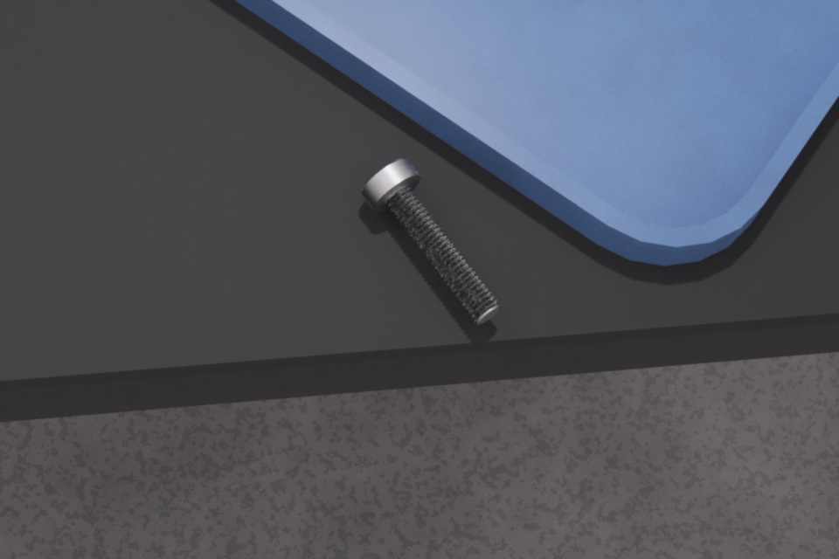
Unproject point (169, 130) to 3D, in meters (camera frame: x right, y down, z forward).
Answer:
(-0.066, -0.039, 0.542)

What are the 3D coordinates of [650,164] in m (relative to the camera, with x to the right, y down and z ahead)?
(0.062, -0.031, 0.550)

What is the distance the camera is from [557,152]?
548mm

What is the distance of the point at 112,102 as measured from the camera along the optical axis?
54.3cm

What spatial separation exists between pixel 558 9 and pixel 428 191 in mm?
66

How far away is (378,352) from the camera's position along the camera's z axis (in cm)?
52.6

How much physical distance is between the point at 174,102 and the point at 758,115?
0.518 ft

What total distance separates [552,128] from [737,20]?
0.209ft

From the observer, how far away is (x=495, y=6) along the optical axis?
56.2cm

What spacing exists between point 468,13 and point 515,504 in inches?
24.31

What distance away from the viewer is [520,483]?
1.149 meters

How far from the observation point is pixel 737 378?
46.67 inches

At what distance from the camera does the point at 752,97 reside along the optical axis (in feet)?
1.840

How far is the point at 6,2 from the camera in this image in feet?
1.804

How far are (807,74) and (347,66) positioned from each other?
0.127 metres

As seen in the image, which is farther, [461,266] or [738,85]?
[738,85]

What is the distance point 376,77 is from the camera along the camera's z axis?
0.543 meters

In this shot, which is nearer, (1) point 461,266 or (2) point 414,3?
(1) point 461,266

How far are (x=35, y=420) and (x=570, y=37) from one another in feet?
2.101

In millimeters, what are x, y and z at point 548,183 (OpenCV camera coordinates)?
(33, -25, 533)
